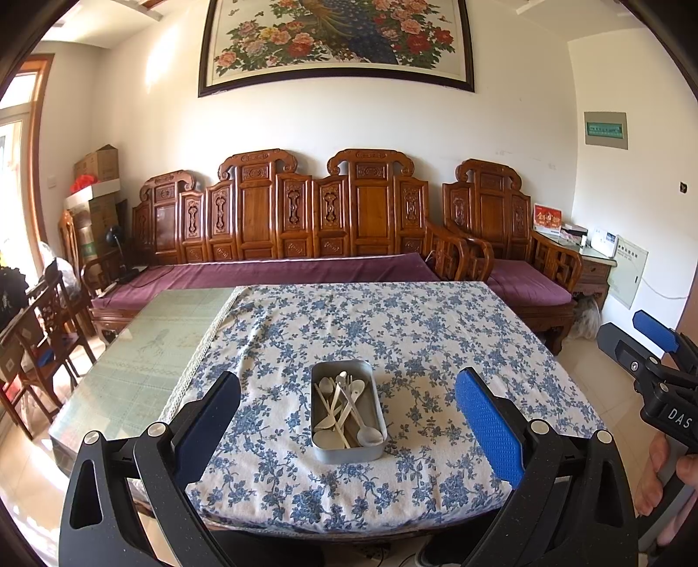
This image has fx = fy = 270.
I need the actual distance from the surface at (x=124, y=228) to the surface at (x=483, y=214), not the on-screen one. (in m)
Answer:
They're about 2.61 metres apart.
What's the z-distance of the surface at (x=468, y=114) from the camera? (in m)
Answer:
Approximately 1.33 metres.
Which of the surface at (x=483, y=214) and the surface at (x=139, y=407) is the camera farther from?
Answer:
The surface at (x=483, y=214) is deeper.
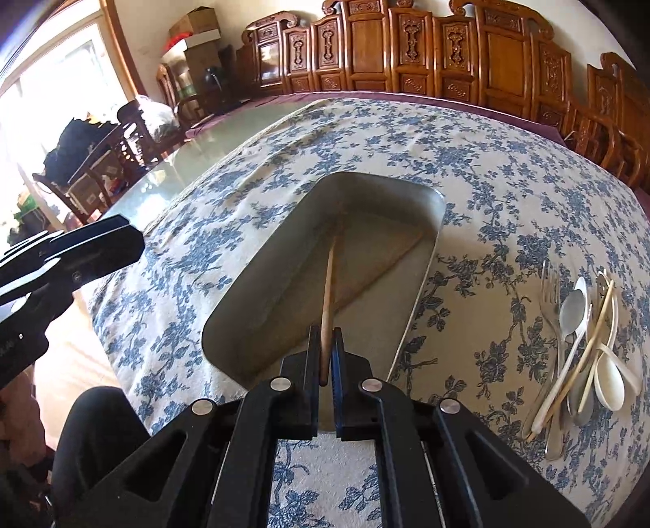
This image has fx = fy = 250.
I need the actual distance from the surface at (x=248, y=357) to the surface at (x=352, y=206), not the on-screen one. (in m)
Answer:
They're about 0.18 metres apart.
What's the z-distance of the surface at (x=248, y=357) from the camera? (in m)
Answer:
Approximately 0.19 metres.
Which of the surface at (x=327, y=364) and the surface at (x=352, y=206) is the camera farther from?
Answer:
The surface at (x=352, y=206) is deeper.
